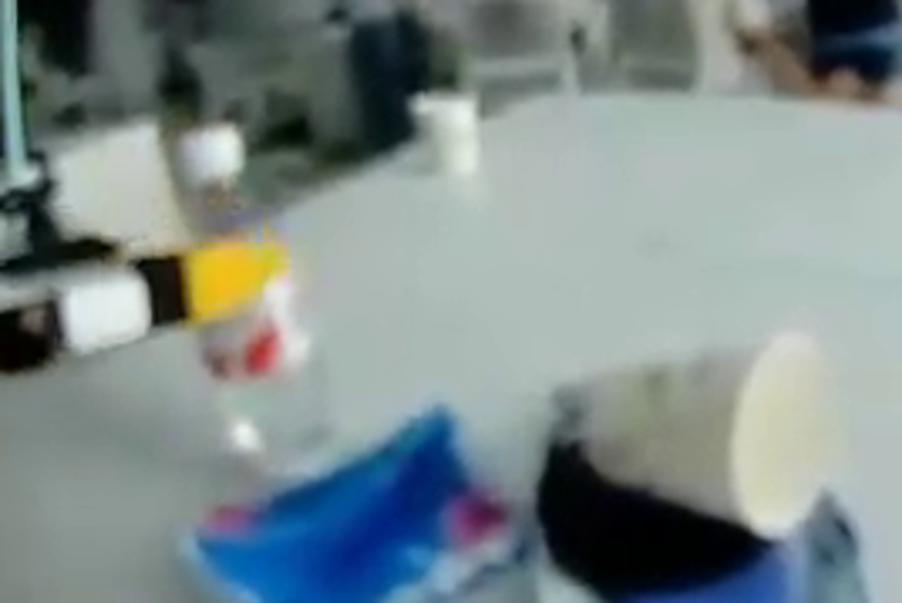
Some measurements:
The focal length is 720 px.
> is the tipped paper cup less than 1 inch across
No
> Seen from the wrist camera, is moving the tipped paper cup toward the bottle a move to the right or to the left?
Left
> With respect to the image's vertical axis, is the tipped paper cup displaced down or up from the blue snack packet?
Up
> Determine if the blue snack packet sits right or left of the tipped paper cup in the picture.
Left
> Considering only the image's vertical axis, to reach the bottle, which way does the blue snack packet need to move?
Up
